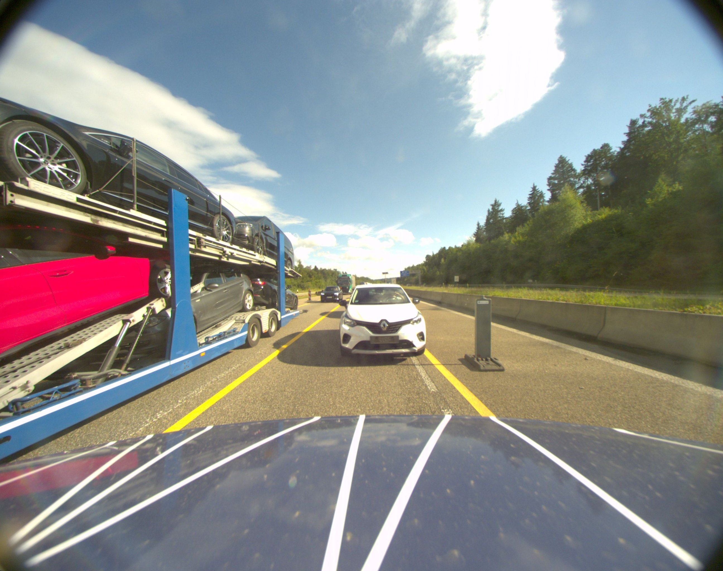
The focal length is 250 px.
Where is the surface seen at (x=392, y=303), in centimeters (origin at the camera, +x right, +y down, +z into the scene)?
(79, 40, 684)

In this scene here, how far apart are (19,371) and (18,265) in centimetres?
114

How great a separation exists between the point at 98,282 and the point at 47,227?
980 mm

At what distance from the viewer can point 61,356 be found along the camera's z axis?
118 inches

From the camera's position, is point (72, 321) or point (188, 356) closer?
point (72, 321)

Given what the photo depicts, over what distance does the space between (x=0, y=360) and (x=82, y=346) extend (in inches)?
31.3

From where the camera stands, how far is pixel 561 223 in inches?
1433

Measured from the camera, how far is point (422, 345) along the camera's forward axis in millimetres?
4910

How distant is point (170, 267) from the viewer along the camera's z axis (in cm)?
436

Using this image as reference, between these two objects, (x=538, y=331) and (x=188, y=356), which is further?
(x=538, y=331)

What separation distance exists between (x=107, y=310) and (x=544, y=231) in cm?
4682

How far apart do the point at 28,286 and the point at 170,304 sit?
54.7 inches

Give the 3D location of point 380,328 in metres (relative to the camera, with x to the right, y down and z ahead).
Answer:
(0.32, 0.76, 4.80)

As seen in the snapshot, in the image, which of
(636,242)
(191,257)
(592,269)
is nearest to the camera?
(191,257)

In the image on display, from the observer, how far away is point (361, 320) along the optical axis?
5.12 meters

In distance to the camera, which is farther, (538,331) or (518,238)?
(518,238)

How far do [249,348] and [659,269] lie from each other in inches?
1451

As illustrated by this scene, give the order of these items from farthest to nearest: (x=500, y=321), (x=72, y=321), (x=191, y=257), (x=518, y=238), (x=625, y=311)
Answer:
(x=518, y=238)
(x=500, y=321)
(x=625, y=311)
(x=191, y=257)
(x=72, y=321)

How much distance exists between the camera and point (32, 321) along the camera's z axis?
2648mm

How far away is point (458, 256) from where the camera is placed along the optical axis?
77.2 metres

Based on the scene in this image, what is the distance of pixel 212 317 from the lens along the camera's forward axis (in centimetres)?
551

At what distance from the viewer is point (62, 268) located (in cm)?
302

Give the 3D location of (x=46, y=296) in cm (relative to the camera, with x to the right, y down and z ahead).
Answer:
(-344, 9, 276)
